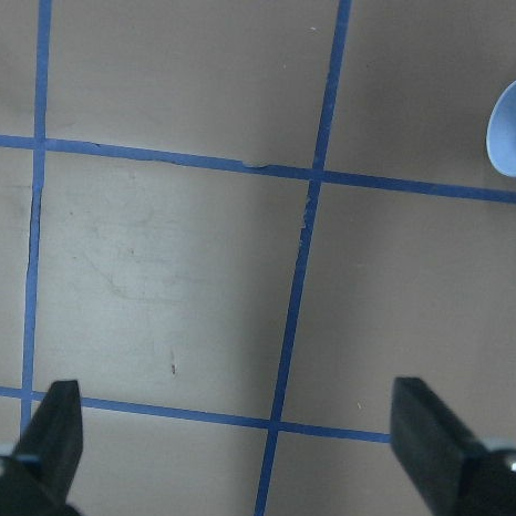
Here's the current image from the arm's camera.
Prompt: how far is the hand from the cup seen at (515, 130) at the finger tips
Use centimeters.
Response: approximately 38.0 cm

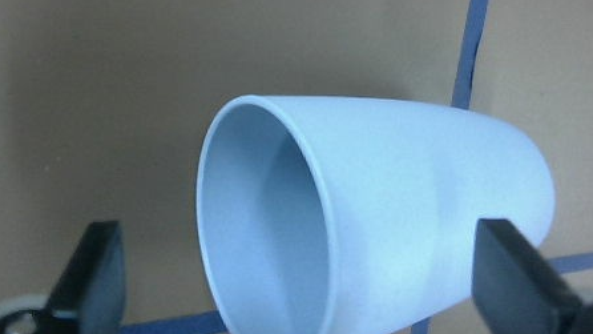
Prompt: how far is the hand from the cup seen at (341, 205) at the finger tips
Use centimeters.
Response: approximately 1.5 cm

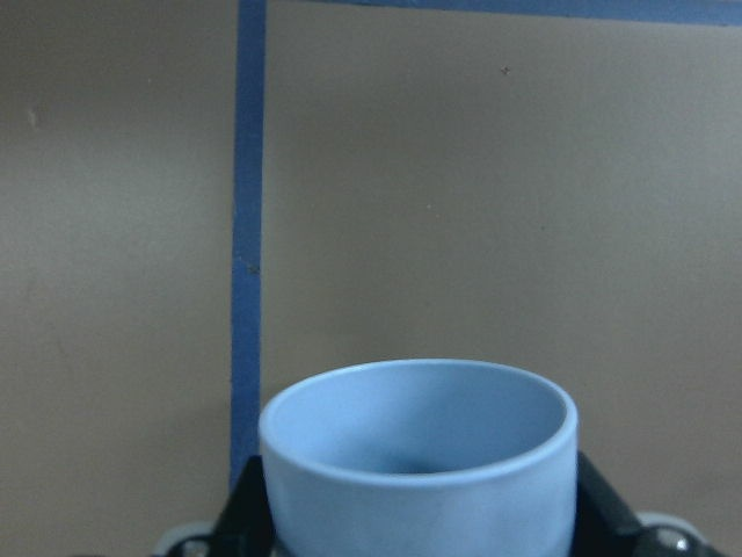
Prompt: how far is the hand from the cup seen at (400, 457) at the finger tips
Use centimeters.
Response: approximately 1.2 cm

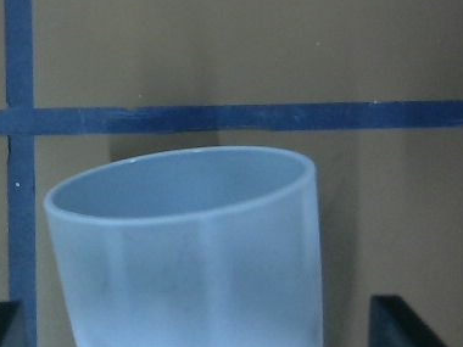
Prompt: how far is the hand from the cup seen at (188, 248) at the finger tips
Use centimeters.
Response: approximately 1.9 cm

